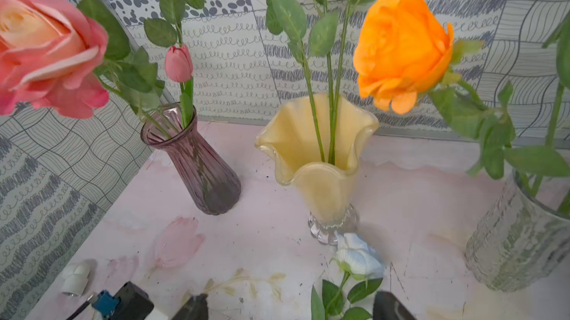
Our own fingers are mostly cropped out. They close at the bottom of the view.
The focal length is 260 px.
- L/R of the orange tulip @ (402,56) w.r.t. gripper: Right.
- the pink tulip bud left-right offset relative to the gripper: 147 millimeters left.
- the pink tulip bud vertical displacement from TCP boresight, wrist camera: 38 millimeters up.
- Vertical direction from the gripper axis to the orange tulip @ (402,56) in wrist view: Up.
